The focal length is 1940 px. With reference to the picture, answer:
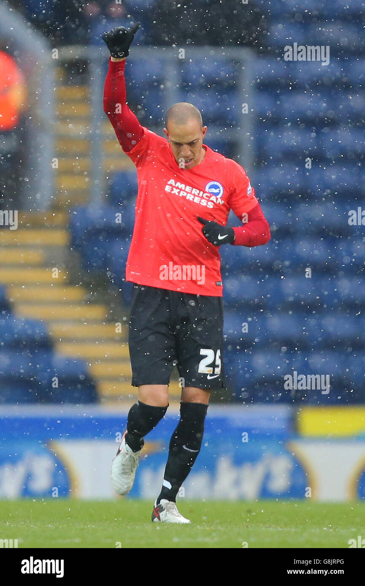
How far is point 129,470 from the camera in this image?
8.16 meters

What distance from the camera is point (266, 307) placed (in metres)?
15.6

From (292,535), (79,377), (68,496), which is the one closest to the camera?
(292,535)

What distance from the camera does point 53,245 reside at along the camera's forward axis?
1616cm

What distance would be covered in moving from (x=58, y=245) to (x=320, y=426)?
4567 mm

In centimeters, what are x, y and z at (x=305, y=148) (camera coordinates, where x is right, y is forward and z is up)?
(104, 1645, 122)

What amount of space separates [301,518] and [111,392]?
596 centimetres

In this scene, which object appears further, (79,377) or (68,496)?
(79,377)

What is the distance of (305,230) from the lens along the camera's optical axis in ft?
52.5

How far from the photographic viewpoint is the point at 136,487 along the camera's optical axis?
1141 centimetres

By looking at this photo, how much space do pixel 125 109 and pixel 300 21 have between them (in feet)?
28.9

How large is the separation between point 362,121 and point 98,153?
7.57 ft

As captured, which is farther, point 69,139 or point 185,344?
point 69,139

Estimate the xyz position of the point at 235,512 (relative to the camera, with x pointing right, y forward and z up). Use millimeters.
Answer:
(259, 9523, -1077)

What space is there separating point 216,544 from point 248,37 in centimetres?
1025

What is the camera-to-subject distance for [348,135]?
1656 centimetres

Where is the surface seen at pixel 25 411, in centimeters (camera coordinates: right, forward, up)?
(-94, 1163, -71)

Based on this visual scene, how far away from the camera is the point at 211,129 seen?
53.5 feet

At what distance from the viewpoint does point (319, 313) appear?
620 inches

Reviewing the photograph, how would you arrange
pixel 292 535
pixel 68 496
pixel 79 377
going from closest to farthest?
pixel 292 535 < pixel 68 496 < pixel 79 377

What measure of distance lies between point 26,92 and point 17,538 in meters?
9.77

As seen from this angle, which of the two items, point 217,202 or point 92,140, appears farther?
point 92,140

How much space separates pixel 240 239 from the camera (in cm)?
796
